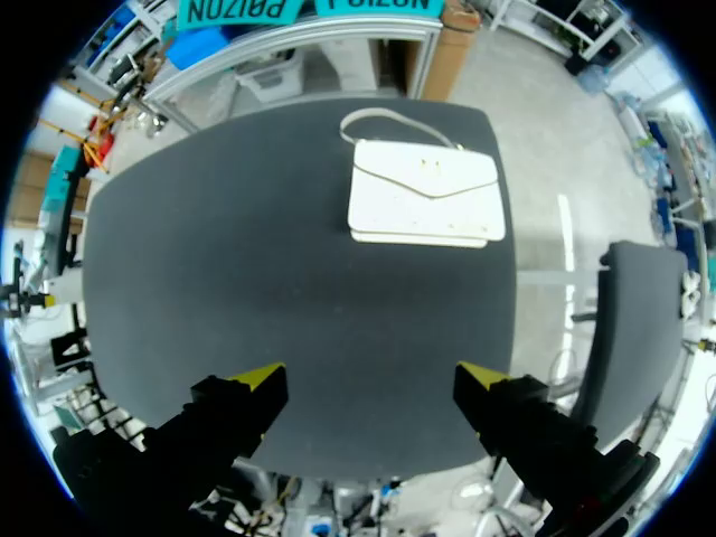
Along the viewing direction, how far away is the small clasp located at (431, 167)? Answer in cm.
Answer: About 26.6 cm from the camera.
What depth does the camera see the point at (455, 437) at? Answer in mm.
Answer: About 329 mm from the camera.
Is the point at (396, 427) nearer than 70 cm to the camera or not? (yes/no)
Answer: yes
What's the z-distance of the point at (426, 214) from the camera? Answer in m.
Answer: The camera is 0.264 m from the point at (426, 214).
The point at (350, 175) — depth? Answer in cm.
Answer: About 32.7 cm from the camera.
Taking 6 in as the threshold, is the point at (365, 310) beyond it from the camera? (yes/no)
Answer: yes
